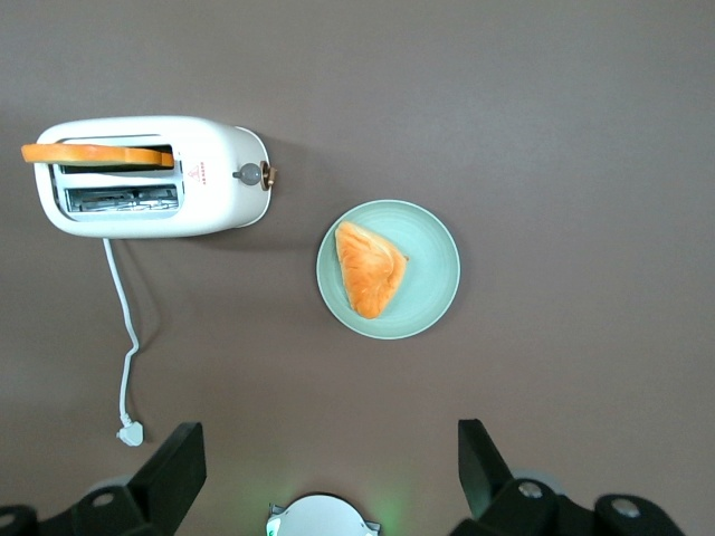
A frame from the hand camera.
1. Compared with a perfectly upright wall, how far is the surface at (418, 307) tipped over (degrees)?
82
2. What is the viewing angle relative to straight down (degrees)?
12
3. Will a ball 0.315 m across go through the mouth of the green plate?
no
